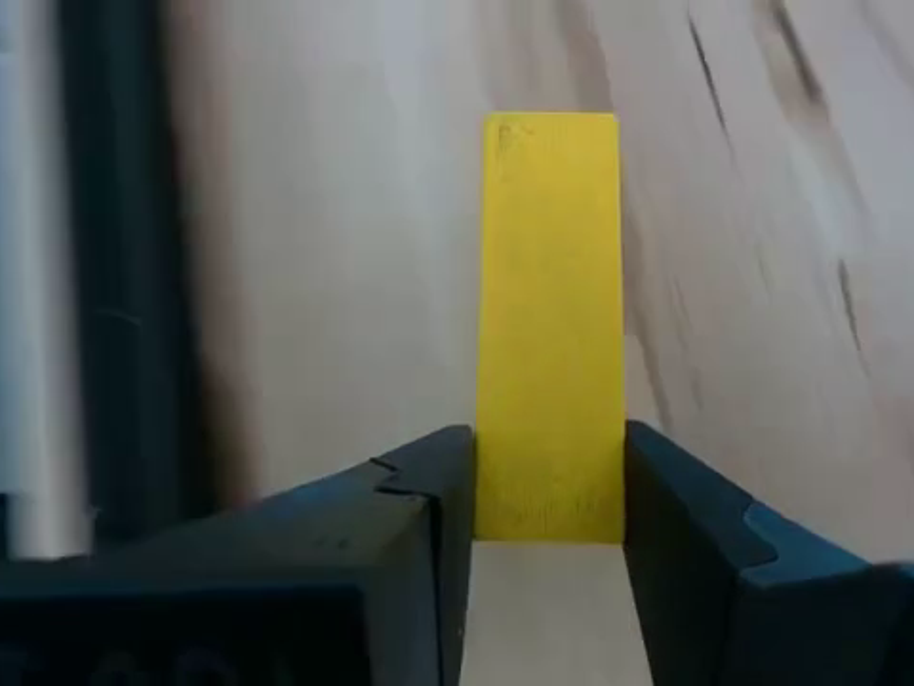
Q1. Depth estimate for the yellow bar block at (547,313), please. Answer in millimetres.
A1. 91 millimetres.

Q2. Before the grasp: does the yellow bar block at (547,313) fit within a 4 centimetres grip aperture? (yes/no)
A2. Yes.

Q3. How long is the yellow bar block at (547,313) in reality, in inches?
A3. 2.6 inches.

